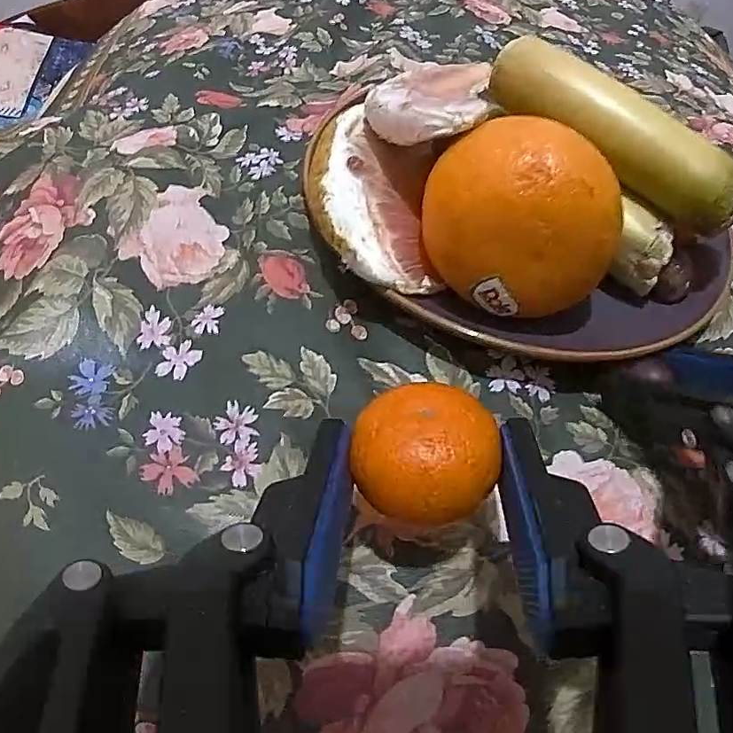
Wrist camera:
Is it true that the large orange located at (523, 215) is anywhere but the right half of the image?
no
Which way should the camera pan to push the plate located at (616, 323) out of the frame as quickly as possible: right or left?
left
